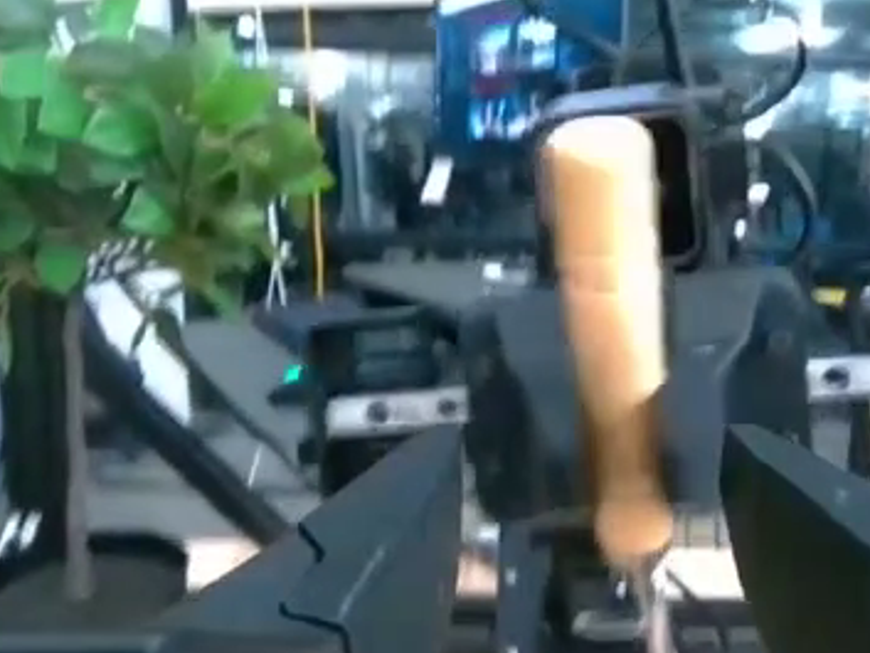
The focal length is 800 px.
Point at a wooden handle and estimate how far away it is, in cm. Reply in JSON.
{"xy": [600, 168], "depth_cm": 13.1}
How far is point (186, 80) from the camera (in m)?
0.364
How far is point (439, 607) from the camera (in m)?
0.089
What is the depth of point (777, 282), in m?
0.184
